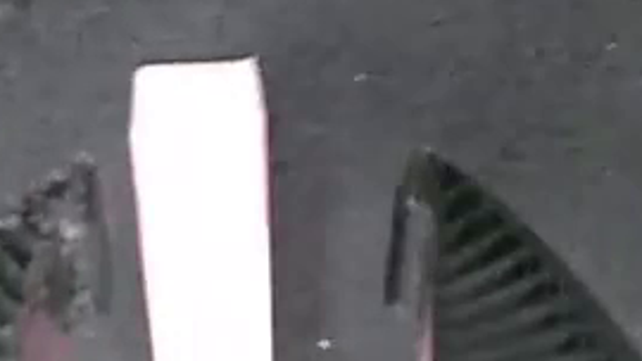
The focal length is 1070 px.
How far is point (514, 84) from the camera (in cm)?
15.0
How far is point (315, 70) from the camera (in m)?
0.149
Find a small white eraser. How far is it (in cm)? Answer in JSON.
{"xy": [198, 112], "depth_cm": 13.8}
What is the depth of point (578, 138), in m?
0.154
